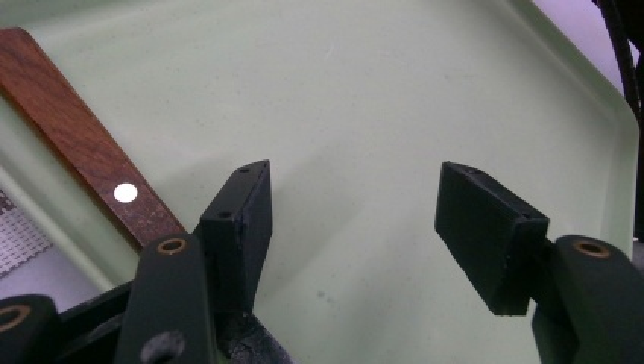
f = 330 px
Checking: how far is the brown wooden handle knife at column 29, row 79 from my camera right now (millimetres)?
94 mm.
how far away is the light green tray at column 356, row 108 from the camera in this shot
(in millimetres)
163 mm.
